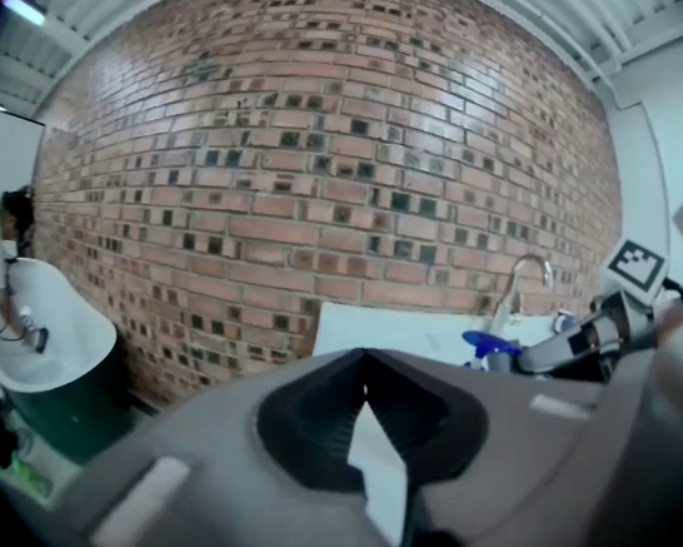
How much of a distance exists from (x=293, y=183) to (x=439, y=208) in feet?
1.262

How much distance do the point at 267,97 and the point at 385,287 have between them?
2.042 feet

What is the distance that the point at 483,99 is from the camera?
36.3 centimetres

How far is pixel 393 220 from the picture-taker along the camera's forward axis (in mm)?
448

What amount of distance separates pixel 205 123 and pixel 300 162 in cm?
33.8

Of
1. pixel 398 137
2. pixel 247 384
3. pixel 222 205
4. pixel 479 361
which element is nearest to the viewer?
pixel 247 384

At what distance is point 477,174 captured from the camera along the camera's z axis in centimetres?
41.8

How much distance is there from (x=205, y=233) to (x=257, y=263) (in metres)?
0.175

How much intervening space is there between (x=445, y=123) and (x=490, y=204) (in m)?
0.274

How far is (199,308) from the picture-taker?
0.498 metres

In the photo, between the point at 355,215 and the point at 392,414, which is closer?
the point at 392,414

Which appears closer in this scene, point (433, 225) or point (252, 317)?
point (433, 225)

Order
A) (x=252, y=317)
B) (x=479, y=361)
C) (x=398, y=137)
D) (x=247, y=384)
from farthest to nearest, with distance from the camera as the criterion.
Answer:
(x=252, y=317) > (x=398, y=137) > (x=479, y=361) > (x=247, y=384)

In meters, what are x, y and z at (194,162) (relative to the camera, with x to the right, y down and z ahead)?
(-0.427, -0.305, 0.414)

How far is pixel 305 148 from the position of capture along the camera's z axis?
1.355 ft

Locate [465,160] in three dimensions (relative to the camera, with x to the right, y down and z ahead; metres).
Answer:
(0.350, -0.316, 0.411)

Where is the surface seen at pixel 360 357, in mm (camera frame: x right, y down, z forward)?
(11, 48, 104)

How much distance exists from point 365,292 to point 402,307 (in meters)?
0.109

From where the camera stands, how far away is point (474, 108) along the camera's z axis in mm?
373

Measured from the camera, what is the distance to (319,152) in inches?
16.35

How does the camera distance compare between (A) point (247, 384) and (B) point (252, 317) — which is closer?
(A) point (247, 384)

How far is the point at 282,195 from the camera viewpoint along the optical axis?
1.435ft

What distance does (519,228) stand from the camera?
44.4cm
